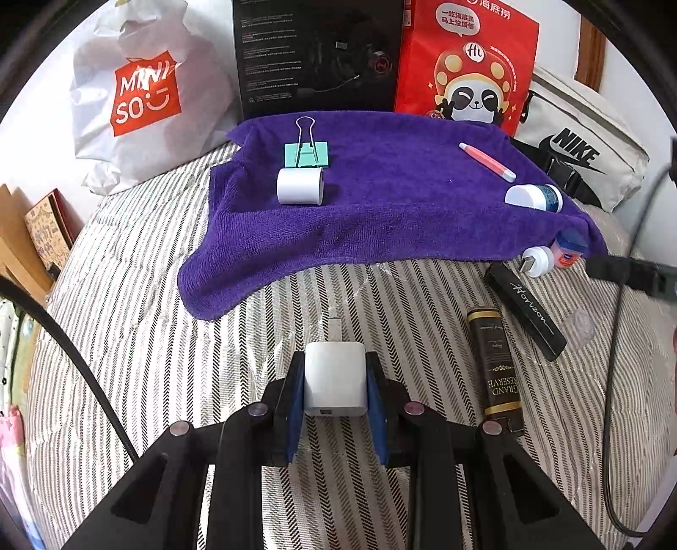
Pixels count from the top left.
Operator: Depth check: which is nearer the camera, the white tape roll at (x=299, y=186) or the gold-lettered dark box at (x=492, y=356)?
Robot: gold-lettered dark box
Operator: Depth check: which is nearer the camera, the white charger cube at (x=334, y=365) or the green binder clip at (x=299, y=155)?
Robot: white charger cube
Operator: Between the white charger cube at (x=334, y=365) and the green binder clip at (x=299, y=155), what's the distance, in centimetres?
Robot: 20.1
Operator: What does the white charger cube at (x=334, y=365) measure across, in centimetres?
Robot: 2.5
